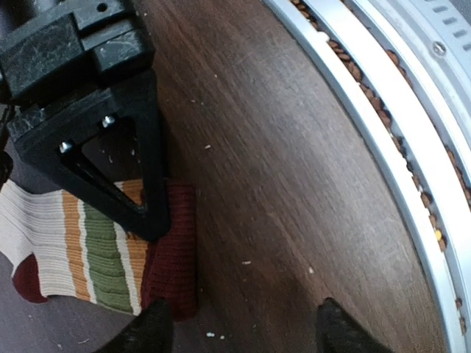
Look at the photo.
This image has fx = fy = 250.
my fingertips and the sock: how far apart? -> ~14.3 centimeters.
